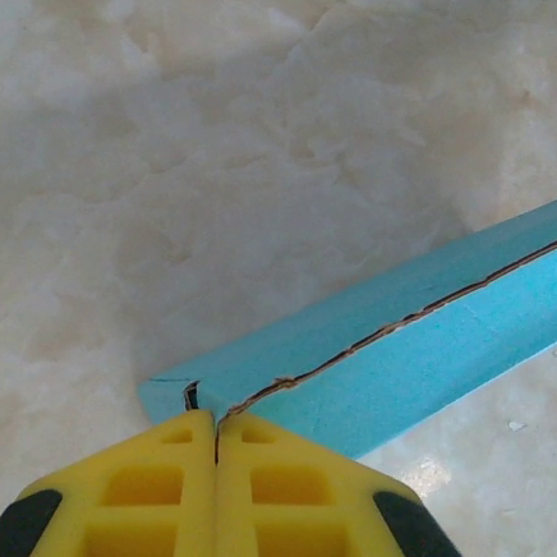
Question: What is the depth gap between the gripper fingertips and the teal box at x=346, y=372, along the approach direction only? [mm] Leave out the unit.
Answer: 13

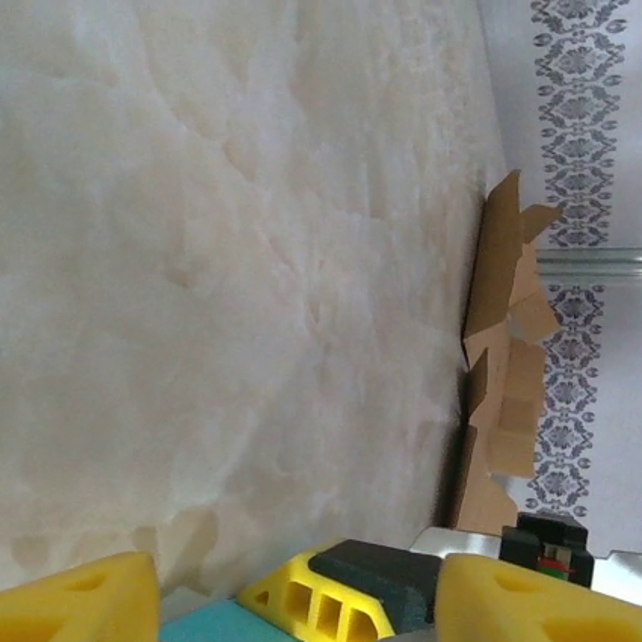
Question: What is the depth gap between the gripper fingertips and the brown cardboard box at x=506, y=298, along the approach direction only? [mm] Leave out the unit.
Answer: 364

